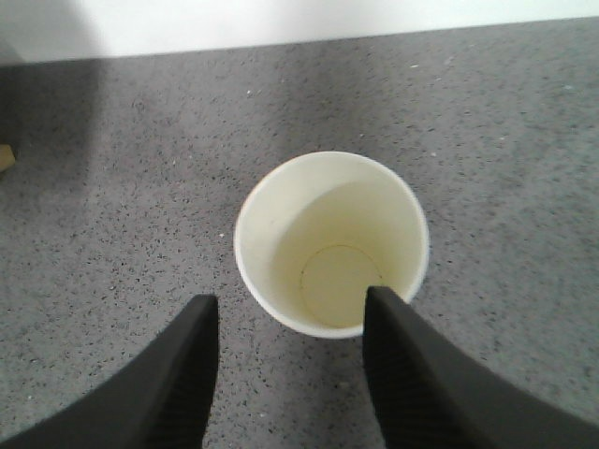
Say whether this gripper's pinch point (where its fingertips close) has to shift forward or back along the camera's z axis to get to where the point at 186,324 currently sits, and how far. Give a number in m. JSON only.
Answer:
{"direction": "back", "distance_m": 0.024}

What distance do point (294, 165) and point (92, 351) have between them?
22.7 cm

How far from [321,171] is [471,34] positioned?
24.3 cm

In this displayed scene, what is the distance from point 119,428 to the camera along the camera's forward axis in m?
0.06

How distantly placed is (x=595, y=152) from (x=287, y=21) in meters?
0.26

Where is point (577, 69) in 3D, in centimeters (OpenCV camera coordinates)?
(22.9, -10.8, 37.0)

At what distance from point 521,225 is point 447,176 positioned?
62mm

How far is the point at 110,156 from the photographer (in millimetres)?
409

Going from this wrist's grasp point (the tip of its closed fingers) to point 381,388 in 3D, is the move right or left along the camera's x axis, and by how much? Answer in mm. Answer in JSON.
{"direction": "right", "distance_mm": 21}

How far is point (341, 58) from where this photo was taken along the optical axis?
1.342 ft

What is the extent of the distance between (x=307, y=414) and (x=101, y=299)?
179mm

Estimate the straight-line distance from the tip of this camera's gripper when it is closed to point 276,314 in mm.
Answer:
93

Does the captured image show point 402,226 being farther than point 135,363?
Yes

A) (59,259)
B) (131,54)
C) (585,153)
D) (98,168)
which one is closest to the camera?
(585,153)

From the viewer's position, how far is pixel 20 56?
458 millimetres

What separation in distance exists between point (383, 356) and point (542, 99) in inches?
13.31

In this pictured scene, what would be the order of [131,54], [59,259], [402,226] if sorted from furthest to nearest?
1. [131,54]
2. [59,259]
3. [402,226]

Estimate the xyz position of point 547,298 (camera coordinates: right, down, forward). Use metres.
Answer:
(0.173, 0.063, 0.311)

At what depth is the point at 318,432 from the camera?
0.988 ft

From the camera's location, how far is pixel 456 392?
0.237 ft

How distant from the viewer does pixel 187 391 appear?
0.09 metres

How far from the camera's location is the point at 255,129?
15.55 inches

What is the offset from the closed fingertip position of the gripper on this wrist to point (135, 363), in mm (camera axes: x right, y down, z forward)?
(-28, -2, -38)

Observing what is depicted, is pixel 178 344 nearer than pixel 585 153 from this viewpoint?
Yes

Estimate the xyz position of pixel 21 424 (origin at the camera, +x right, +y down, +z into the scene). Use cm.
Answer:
(-19.4, 15.9, 33.4)

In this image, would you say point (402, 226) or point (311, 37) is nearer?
point (402, 226)

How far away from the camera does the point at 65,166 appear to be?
0.41 metres
